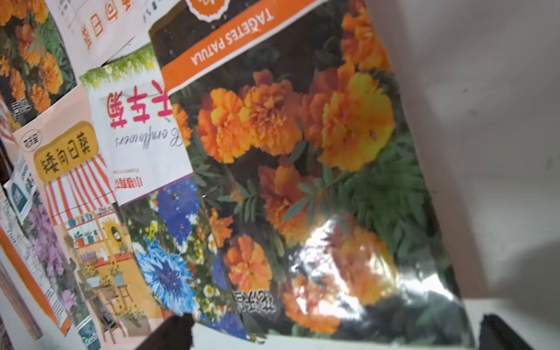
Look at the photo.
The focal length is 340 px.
At which pixel can you see a marigold seed bag, and how far away, in inches? If it isn't there, say 'unknown'. [304, 132], 4.5 inches
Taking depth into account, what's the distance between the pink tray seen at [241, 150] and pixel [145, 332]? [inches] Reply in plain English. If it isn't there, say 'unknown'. unknown
Is pixel [168, 269] nearer the camera than pixel [416, 144], or is it the reverse? Reply in plain English. Comparing pixel [168, 269] and pixel [416, 144], the smaller distance from the camera belongs to pixel [416, 144].
